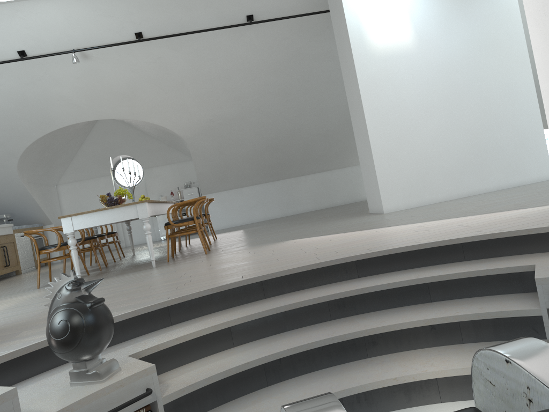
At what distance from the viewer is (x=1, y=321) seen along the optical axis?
3.77m

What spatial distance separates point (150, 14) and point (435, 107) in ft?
15.5

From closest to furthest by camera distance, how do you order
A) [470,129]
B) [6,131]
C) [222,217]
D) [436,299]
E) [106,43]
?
[436,299] → [470,129] → [106,43] → [6,131] → [222,217]

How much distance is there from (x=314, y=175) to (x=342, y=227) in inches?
234

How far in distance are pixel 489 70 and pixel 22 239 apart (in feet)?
30.4

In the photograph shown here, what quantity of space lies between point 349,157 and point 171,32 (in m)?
5.48

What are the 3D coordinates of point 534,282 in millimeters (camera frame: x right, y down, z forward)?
(1621, 569, 2966)

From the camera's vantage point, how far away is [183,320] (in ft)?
10.7

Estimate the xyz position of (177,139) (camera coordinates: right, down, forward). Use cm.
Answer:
(-216, -115, 1053)

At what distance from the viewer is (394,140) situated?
6881mm

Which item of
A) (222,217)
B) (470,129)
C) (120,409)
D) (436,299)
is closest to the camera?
(120,409)

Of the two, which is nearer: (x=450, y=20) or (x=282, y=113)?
(x=450, y=20)

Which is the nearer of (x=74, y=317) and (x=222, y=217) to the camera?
(x=74, y=317)

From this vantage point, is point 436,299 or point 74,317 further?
point 436,299

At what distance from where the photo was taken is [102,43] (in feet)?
26.0

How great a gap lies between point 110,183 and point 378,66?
790 centimetres

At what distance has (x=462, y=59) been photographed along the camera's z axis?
7.02 m

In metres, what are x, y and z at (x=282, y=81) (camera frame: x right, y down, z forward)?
(0.15, -2.17, 9.39)

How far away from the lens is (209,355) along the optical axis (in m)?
2.98

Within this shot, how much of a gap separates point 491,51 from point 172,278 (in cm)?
574

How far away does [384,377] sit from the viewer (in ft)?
8.42

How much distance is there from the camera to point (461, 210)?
526cm

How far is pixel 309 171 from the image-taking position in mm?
11825
